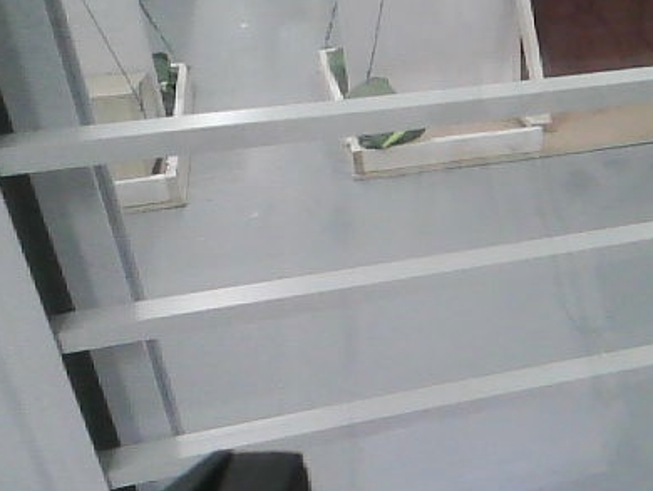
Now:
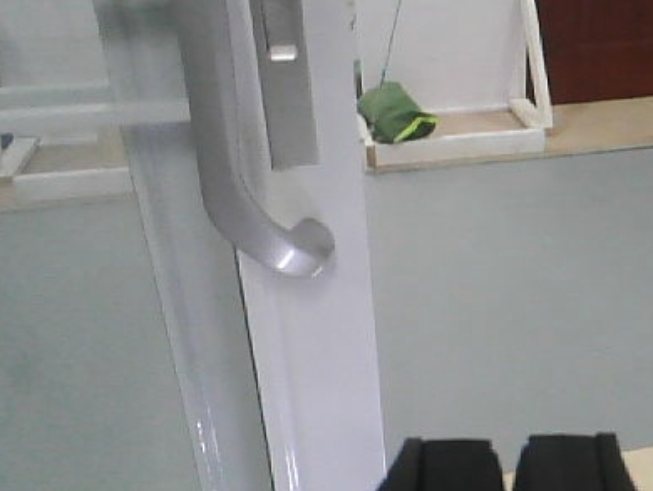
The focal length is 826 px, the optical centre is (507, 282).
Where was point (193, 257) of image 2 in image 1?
out of view
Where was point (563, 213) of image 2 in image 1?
[563, 226]
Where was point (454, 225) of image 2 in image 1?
[448, 243]
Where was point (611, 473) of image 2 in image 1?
on the gripper
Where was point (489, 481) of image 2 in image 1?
on the gripper
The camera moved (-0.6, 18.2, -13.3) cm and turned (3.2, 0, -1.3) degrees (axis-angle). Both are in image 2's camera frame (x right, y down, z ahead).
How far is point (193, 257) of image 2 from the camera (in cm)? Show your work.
Match in image 1: out of view, so can't triangulate
Estimated depth ≈ 49.5 cm
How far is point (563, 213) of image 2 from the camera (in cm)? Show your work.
Match in image 1: (563, 226)
Lens distortion: small
Corrected for the turn = (563, 226) rotated by (-3.2, 0, 1.3) degrees = (564, 273)
Disparity in y = 273 - 213 = 60 px
Pixels from centre = 273 - 282 = -9 px
Depth = (focal length * move down - pixels from centre * move ahead) / disparity = (826 * 18.2 - (-9) * (-13.3)) / 60 = (15033.2 - 119.7) / 60 = 14913.5 / 60 = 248.6 cm
